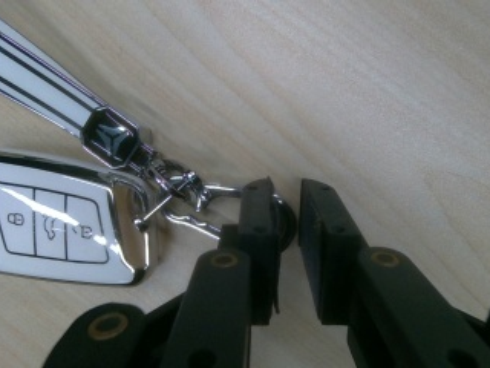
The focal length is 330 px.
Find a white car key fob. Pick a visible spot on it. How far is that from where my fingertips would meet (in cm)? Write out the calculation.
Where the fingertips would meet: at (281, 203), depth ≈ 11.2 cm
White car key fob: at (45, 212), depth ≈ 9.9 cm
Ahead = object depth - fingertip depth = 9.9 - 11.2 = -1.3 cm
Right of the fingertips ≈ -7.2 cm
Down from the fingertips ≈ 0.2 cm
Straight-line distance = sqrt(ahead^2 + right^2 + down^2) = sqrt((-1.3)^2 + (-7.2)^2 + 0.2^2) = 7.3 cm
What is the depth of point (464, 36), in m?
0.103
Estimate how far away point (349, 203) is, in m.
0.113
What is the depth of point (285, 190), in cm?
11.3
